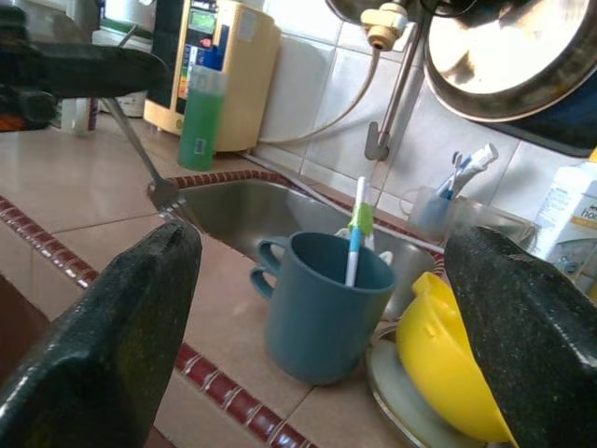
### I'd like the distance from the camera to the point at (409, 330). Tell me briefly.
Relative to the camera, the point at (409, 330) sits at a depth of 25.8 cm.

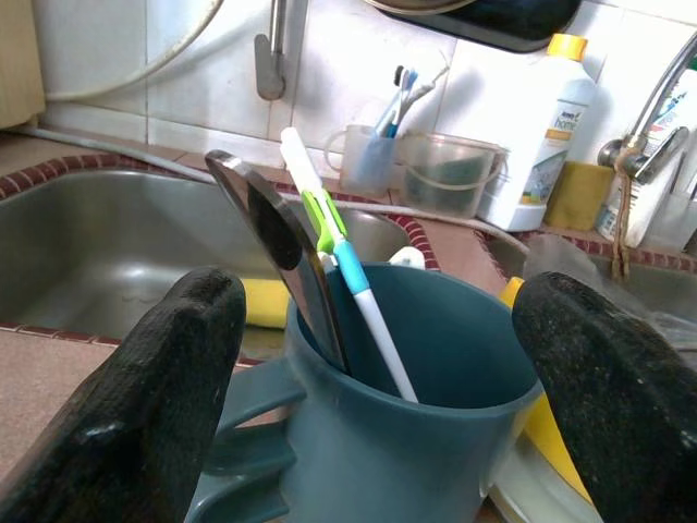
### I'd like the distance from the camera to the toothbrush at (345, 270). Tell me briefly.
Relative to the camera, the toothbrush at (345, 270) sits at a depth of 15.7 cm.

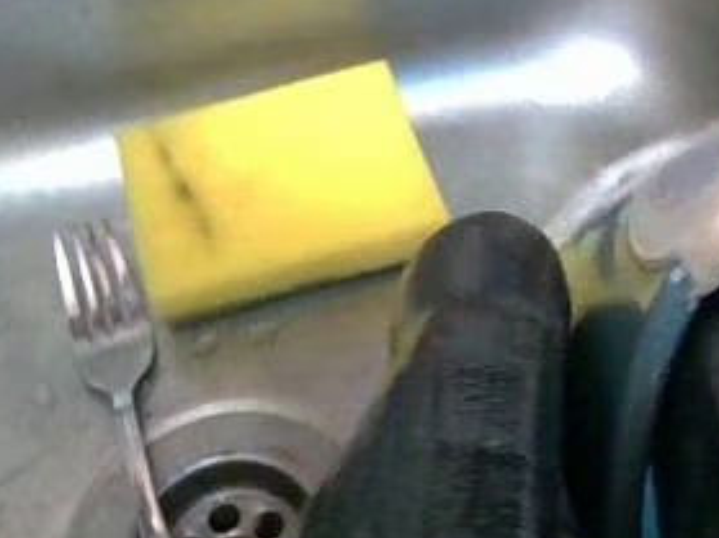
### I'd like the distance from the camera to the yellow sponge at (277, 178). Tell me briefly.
Relative to the camera, the yellow sponge at (277, 178) sits at a depth of 33.1 cm.

